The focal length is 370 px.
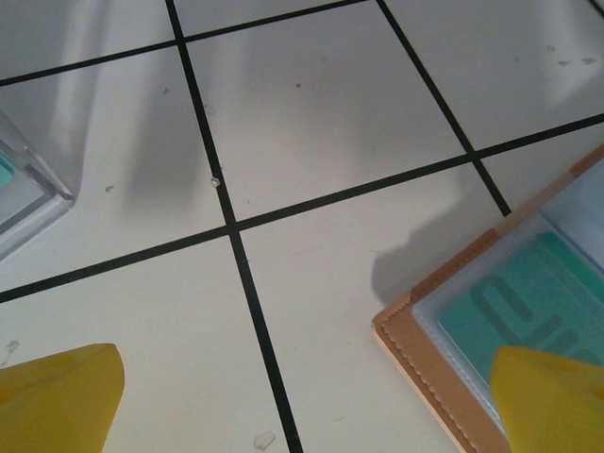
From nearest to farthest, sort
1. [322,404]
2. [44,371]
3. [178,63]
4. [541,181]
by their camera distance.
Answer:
[44,371] < [322,404] < [541,181] < [178,63]

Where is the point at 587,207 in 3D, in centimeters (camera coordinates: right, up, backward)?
(10.7, 0.8, -13.7)

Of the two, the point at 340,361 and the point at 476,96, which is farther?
the point at 476,96

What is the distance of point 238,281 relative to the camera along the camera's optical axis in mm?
130

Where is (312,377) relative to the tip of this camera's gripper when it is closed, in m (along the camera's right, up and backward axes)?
(0.003, -0.013, -0.024)

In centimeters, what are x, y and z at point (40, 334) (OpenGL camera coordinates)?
(-8.7, -3.5, -12.3)

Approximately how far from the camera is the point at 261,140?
152 millimetres

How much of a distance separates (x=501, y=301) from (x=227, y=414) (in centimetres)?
9.3

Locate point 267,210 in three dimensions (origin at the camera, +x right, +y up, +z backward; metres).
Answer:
(-0.012, 0.007, -0.140)

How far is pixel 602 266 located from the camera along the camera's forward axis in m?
0.123

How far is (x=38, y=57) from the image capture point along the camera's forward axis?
17.0 cm

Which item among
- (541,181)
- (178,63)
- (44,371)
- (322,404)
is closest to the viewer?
(44,371)

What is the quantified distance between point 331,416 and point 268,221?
69 millimetres

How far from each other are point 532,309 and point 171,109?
156 millimetres

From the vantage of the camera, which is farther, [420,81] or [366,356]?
[420,81]

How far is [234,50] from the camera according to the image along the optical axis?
17.1 cm

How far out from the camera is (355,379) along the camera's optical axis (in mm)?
118

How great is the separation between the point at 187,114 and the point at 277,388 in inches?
4.49

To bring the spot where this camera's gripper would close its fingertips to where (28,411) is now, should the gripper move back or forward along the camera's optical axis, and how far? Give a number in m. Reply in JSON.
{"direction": "back", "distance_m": 0.030}

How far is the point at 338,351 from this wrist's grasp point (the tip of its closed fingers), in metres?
0.030

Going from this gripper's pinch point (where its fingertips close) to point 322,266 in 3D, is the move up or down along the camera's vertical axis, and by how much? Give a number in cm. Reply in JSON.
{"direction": "up", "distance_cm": 2.1}

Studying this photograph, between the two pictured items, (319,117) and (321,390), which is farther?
(319,117)

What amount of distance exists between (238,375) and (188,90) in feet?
0.393

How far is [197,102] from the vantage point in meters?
0.160

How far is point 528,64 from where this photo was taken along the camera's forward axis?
6.61 inches

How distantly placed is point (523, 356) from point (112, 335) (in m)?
0.120

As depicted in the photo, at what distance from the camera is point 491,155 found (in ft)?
0.491
